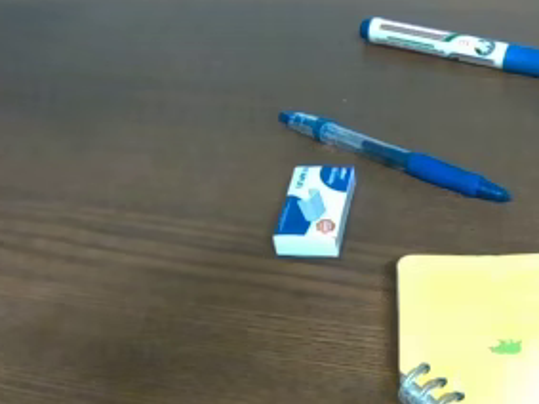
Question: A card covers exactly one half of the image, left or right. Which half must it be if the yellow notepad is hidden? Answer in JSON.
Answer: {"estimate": "right"}

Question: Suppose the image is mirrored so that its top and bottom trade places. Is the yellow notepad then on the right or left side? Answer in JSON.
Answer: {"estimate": "right"}

